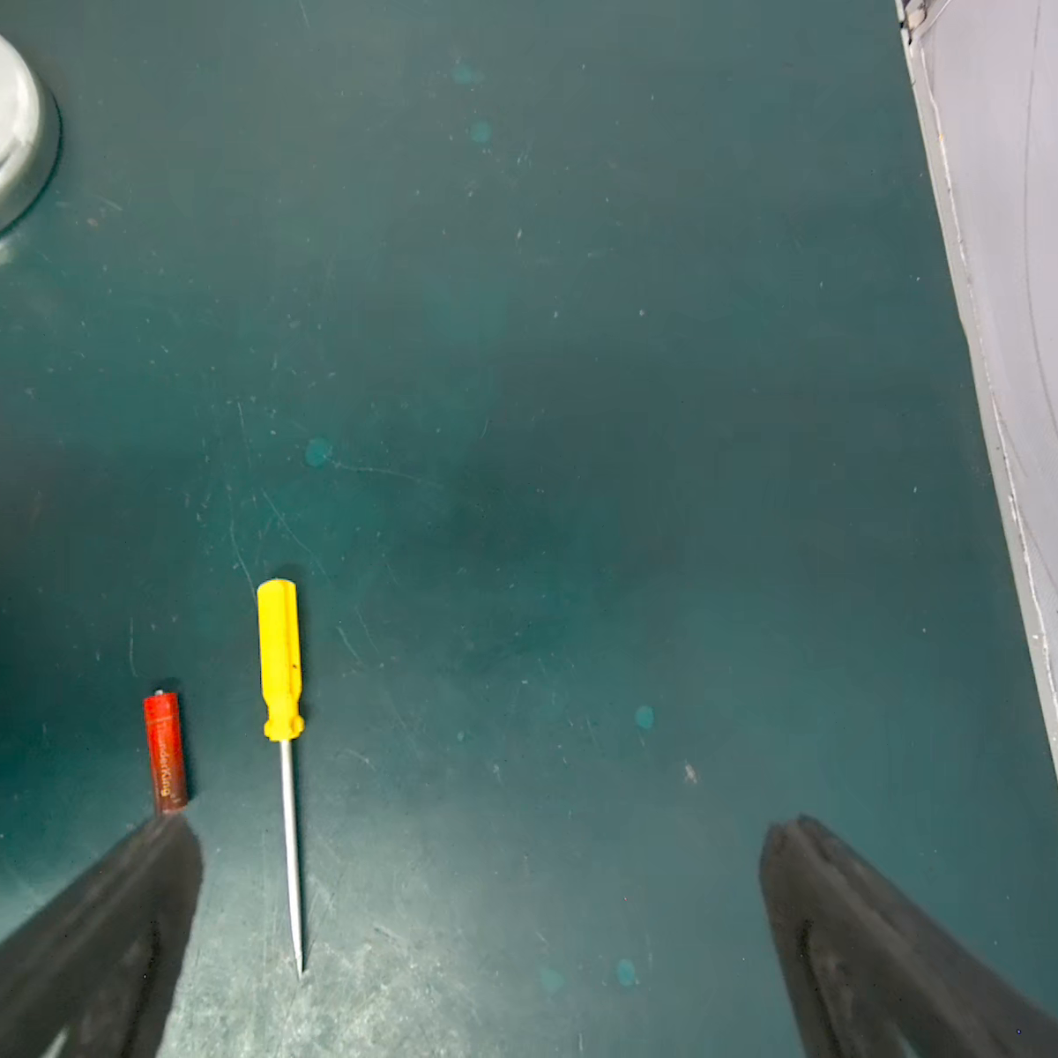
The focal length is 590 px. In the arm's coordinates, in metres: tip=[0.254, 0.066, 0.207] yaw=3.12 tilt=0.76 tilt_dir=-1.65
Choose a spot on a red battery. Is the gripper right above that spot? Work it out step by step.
Red battery: at (165, 703)
Going straight down, the gripper lands at: (440, 759)
Gap right in the picture ~ -0.133 m
Gap up in the picture ~ 0.023 m
Picture right, in the arm's axes = (cos(yaw), sin(yaw)) = (cos(3.12), sin(3.12)) = (-1.000, 0.022)
Picture up, in the arm's axes = (-sin(yaw), cos(yaw)) = (-0.022, -1.000)
Move = gap right * picture right + gap up * picture up = -0.133 * (-1.000, 0.022) + 0.023 * (-0.022, -1.000) = (0.132, -0.026) m
Target = tip + move = (0.254, 0.066) + (0.132, -0.026) = (0.386, 0.040) m
Distance to move = sqrt(0.132**2 + (-0.026)**2) = 0.135 m
Lined up (within 0.02 m)? 0.135 >= 0.02, so no
